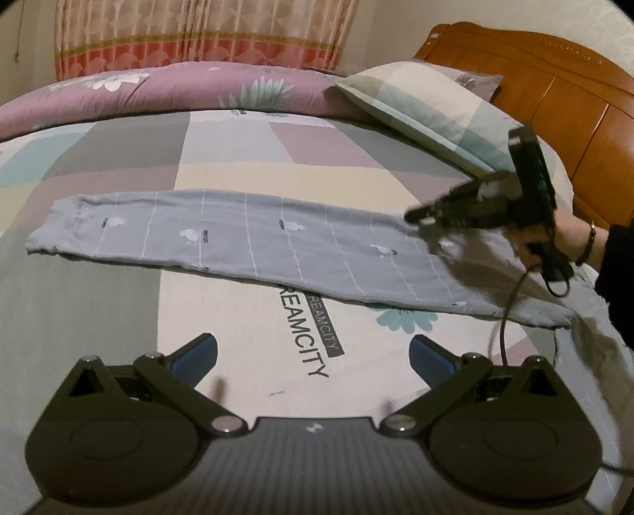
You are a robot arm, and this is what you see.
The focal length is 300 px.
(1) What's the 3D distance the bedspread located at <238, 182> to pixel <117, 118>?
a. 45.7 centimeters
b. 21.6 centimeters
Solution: a
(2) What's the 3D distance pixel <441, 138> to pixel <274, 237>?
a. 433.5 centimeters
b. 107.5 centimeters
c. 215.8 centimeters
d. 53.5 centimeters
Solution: d
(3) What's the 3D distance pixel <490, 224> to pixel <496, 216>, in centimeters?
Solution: 1.1 centimeters.
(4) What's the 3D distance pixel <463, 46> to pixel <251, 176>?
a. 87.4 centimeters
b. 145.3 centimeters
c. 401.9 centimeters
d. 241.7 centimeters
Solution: b
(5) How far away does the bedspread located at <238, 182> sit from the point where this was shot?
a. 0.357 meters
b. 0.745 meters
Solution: a
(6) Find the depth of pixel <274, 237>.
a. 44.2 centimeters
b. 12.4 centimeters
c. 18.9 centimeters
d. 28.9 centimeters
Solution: d
